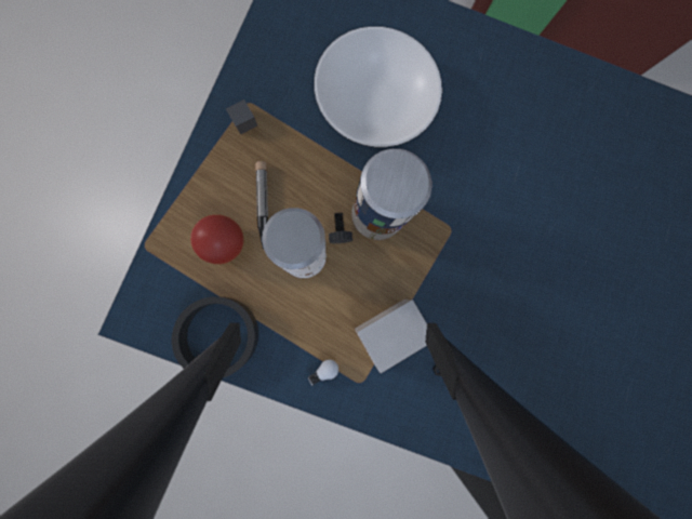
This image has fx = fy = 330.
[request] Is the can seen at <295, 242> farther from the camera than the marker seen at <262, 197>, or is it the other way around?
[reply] It would be the marker.
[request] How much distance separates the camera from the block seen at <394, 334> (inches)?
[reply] 14.4 in, roughly.
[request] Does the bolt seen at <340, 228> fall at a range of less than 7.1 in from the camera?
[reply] no
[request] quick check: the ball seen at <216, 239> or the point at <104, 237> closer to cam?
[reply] The ball seen at <216, 239> is nearer the lens.
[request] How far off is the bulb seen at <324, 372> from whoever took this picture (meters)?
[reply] It's 0.379 m away.
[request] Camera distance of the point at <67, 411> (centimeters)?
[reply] It's about 123.7 cm away.
